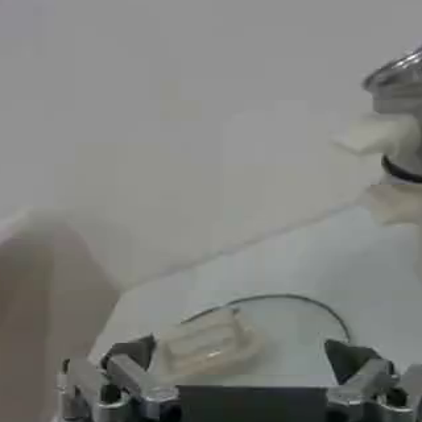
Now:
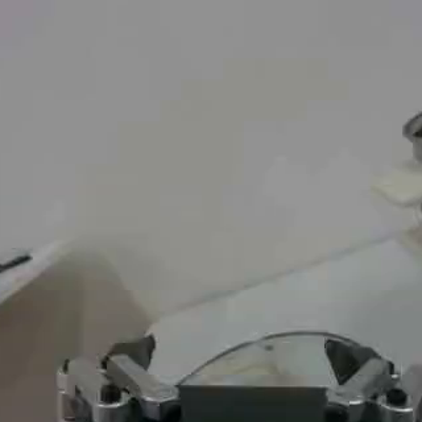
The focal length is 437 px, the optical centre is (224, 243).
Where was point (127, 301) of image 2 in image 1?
[96, 272]
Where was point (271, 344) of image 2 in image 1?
[237, 308]
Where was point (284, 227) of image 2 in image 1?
[253, 194]
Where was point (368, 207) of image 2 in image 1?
[336, 173]
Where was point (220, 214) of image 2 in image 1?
[189, 181]
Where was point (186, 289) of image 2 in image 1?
[156, 259]
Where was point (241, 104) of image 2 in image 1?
[208, 68]
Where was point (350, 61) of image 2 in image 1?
[317, 22]
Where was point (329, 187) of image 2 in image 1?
[297, 153]
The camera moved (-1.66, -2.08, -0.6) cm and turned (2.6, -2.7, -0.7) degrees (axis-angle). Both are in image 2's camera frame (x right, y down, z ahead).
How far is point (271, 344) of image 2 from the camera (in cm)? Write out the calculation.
In image 1: (237, 308)
Lens distortion: small
With the camera's turn undone = (237, 308) rotated by (-2.6, 2.7, 0.7) degrees = (257, 329)
Disparity in y = 329 - 344 = -15 px
Pixels from centre = 329 - 243 = 86 px
Depth = (focal length · move down - pixels from centre · move ahead) / disparity = (437 · (-2.08) - 86 · (-0.6)) / (-15) = (-908.96 - (-51.6)) / (-15) = -857.36 / (-15) = 57.2 cm
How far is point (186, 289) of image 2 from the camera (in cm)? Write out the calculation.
In image 1: (156, 259)
Lens distortion: small
With the camera's turn undone = (156, 259) rotated by (-2.6, 2.7, 0.7) degrees = (176, 278)
Disparity in y = 278 - 289 = -11 px
Pixels from centre = 278 - 243 = 35 px
Depth = (focal length · move down - pixels from centre · move ahead) / disparity = (437 · (-2.08) - 35 · (-0.6)) / (-11) = (-908.96 - (-21)) / (-11) = -887.96 / (-11) = 80.7 cm
